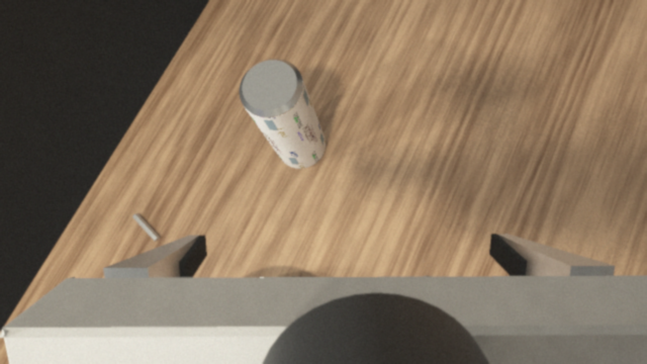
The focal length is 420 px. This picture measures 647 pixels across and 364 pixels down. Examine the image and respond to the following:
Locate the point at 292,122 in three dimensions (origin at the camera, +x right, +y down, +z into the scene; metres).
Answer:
(-0.026, -0.049, 0.347)

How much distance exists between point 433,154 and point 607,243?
0.582ft

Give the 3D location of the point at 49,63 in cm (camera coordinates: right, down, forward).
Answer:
(-40.8, -17.7, 62.2)

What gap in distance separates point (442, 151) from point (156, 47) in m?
0.62

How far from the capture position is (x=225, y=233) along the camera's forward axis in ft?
1.45

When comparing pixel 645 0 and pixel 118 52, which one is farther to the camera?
pixel 118 52

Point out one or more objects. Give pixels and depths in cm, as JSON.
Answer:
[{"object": "can", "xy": [283, 111], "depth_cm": 32.7}]

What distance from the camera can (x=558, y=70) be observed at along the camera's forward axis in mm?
441

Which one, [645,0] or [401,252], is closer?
[401,252]

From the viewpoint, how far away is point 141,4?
729 millimetres

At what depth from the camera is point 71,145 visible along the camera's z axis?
28.13 inches

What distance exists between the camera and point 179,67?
1.689 feet

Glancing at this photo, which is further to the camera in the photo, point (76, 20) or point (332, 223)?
point (76, 20)

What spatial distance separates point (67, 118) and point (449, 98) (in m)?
0.60

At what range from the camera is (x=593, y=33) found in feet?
1.47

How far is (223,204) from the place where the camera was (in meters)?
0.45

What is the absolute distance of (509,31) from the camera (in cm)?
46.3
